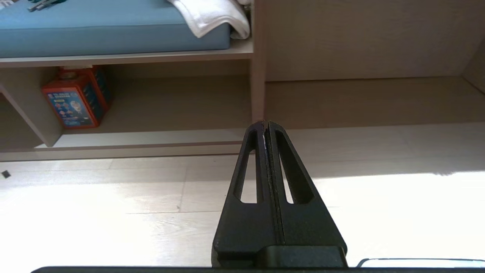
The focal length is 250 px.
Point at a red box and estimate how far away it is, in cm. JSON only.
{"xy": [69, 93], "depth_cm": 90.4}
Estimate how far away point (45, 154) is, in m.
0.962
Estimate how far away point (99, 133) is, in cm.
99.5
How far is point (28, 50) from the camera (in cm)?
70.0
